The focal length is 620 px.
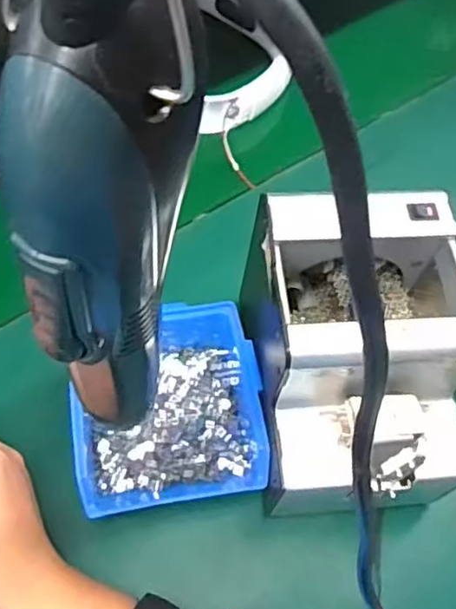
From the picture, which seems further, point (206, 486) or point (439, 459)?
point (206, 486)

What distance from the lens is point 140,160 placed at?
0.117m

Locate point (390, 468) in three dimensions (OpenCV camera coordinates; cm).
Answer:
(10.1, 10.2, 38.4)

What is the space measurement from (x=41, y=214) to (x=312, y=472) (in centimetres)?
30.0

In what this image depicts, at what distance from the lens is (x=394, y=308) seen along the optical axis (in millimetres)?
451

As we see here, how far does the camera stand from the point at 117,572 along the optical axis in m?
0.411

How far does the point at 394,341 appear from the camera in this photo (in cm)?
36.1

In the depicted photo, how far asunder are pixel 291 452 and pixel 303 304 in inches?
5.10

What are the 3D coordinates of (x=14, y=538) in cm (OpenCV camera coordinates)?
(-12.5, 13.6, 35.9)

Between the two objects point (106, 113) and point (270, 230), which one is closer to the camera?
point (106, 113)

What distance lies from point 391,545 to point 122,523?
19.2 cm

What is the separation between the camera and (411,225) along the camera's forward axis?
0.402m

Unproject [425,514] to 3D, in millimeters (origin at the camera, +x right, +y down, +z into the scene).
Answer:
(146, 156, 457)

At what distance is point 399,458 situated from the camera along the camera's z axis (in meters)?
0.382

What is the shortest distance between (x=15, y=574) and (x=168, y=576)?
0.349 ft

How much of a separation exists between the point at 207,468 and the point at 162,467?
3.1cm

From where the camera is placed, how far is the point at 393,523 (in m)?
0.445

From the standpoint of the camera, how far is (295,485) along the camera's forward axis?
0.379 meters

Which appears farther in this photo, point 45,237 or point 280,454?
point 280,454

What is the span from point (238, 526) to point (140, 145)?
14.60 inches

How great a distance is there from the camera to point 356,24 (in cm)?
83.0

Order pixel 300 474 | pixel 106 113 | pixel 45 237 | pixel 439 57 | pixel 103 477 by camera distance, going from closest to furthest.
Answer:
pixel 106 113
pixel 45 237
pixel 300 474
pixel 103 477
pixel 439 57

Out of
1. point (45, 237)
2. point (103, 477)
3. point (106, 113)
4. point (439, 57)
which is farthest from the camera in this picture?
point (439, 57)
